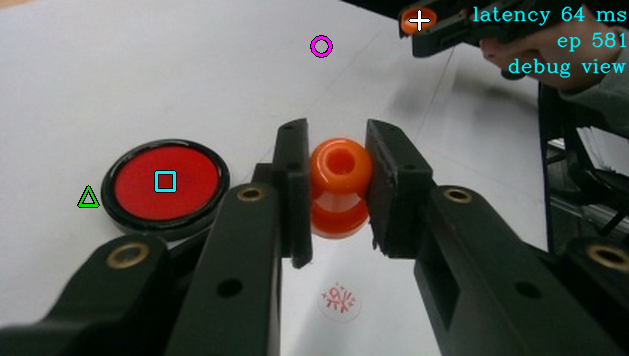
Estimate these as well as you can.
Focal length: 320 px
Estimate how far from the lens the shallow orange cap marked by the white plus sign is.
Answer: 25.9 cm
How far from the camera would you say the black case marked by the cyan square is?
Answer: 18.2 cm
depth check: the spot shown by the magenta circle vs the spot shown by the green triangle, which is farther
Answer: the spot shown by the magenta circle
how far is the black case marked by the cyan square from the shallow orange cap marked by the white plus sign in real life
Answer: 22.8 cm
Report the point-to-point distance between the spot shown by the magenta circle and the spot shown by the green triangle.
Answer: 27.2 cm
